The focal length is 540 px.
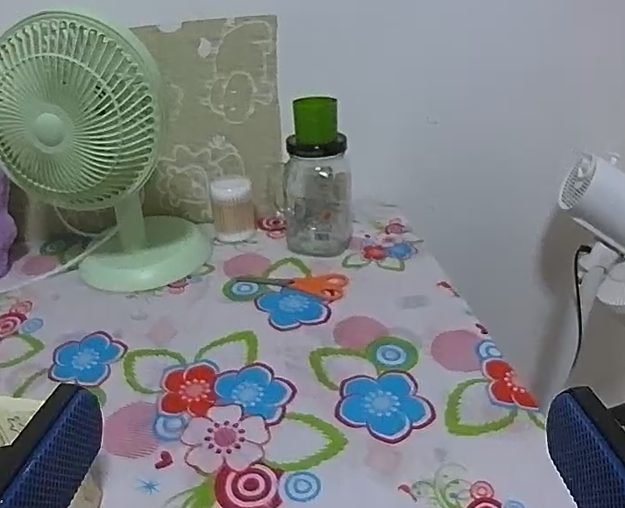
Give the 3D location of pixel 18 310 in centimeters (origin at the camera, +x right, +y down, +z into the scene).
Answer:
(-34.9, 6.9, 57.3)

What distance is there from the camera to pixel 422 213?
2.707 ft

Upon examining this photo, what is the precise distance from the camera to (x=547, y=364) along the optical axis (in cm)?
103.6

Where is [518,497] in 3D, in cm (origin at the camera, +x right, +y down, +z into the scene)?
(14.5, 17.4, 33.6)

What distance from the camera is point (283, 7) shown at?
652 millimetres

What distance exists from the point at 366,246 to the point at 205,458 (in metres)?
0.368

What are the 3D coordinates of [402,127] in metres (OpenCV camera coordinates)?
(0.130, -0.181, 0.755)

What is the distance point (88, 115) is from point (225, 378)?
0.901ft

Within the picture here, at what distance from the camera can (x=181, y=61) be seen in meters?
0.666

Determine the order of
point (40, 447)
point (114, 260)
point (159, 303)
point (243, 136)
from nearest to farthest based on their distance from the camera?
point (40, 447) < point (159, 303) < point (114, 260) < point (243, 136)

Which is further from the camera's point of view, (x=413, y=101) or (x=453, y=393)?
(x=413, y=101)

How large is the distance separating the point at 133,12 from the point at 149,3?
2.4cm

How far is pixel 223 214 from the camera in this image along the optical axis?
69.3 centimetres

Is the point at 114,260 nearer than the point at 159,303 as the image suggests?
No

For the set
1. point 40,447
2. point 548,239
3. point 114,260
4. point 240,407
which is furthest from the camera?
point 548,239

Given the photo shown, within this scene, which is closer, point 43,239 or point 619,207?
point 619,207

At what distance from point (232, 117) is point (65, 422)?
657mm

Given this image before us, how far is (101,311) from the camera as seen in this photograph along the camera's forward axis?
0.568 metres

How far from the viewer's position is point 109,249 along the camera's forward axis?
651 millimetres

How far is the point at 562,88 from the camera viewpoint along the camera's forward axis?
0.759 m

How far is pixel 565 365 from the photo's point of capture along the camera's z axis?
1050 mm

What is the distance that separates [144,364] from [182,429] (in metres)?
0.099

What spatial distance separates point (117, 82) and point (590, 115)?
2.371ft
